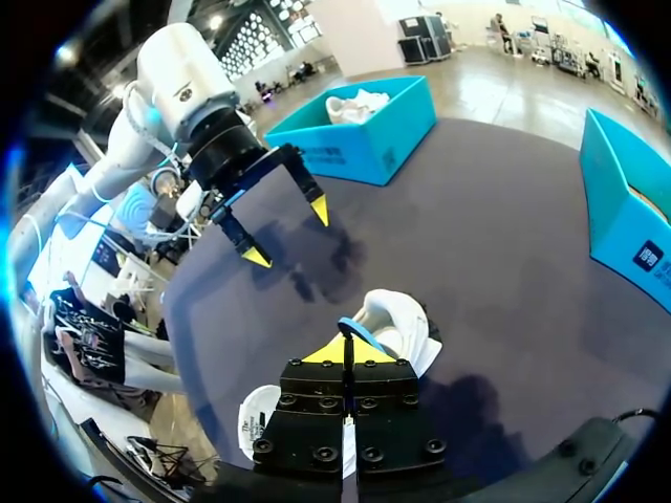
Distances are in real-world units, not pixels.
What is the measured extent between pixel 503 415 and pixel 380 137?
460 millimetres

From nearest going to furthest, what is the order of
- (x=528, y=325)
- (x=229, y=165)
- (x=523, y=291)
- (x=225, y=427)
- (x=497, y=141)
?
1. (x=229, y=165)
2. (x=528, y=325)
3. (x=523, y=291)
4. (x=225, y=427)
5. (x=497, y=141)

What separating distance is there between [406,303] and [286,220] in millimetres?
384

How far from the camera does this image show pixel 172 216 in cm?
176.2

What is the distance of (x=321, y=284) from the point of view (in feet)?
1.169

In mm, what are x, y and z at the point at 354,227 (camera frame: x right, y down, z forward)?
(8, -54, 393)

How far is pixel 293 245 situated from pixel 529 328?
0.428 metres

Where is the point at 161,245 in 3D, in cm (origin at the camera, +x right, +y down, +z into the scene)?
(-279.1, -18.0, 239.0)

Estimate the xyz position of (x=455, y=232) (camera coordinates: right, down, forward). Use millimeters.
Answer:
(161, -39, 309)

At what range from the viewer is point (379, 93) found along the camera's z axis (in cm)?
49.1

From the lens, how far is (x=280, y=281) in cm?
39.6

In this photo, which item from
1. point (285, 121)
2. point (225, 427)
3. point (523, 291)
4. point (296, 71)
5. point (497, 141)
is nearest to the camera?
point (523, 291)

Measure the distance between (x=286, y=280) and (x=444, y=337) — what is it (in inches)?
11.05

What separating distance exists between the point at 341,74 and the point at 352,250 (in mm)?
6096

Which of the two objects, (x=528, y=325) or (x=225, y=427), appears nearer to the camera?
(x=528, y=325)

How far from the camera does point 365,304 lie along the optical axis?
0.188 m

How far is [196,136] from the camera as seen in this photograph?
166 millimetres

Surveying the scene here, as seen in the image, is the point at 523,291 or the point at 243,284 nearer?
the point at 523,291

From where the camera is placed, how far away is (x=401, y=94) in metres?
0.347

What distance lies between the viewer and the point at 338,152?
41.1cm

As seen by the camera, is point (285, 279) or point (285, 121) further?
point (285, 121)

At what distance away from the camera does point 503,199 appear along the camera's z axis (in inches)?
11.85

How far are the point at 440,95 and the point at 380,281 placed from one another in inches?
124.77
